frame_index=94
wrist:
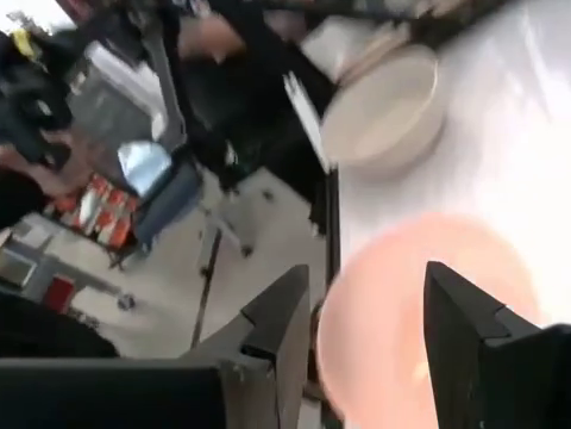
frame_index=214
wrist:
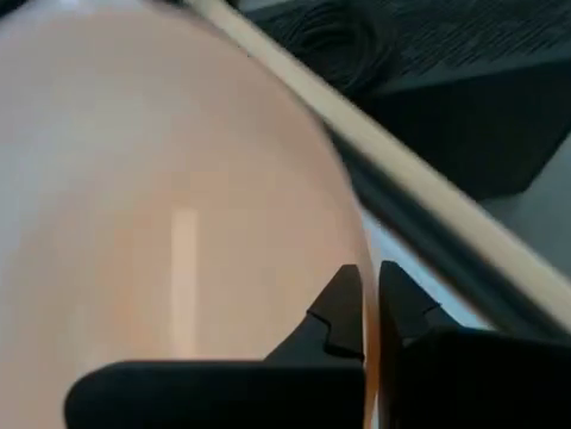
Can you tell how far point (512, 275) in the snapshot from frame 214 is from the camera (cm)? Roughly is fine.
Approximately 20 centimetres.

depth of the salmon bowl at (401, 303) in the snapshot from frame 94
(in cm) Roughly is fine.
Maybe 34 centimetres.

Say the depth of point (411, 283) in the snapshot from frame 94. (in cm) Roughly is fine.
About 35 centimetres.

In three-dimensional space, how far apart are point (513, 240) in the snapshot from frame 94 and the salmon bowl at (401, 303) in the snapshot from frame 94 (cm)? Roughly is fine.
I get 11 centimetres.

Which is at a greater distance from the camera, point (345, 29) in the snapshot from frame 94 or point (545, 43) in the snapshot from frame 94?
Point (345, 29) in the snapshot from frame 94 sits farther back.

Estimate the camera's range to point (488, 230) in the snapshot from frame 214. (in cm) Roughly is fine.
21 centimetres, roughly.

